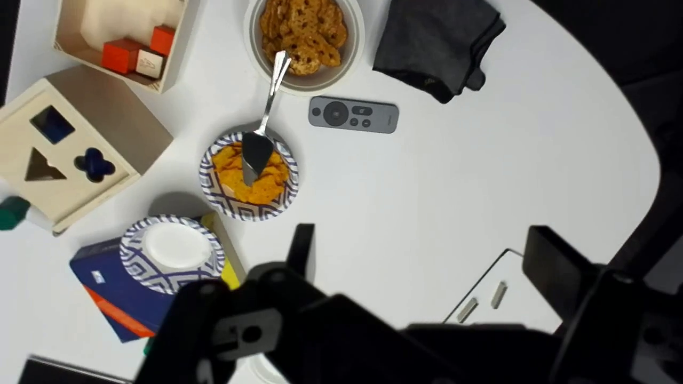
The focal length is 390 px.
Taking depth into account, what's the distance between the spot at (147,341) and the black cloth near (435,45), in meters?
0.729 m
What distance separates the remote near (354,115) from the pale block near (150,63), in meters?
0.289 m
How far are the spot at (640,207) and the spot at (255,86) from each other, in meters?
0.742 m
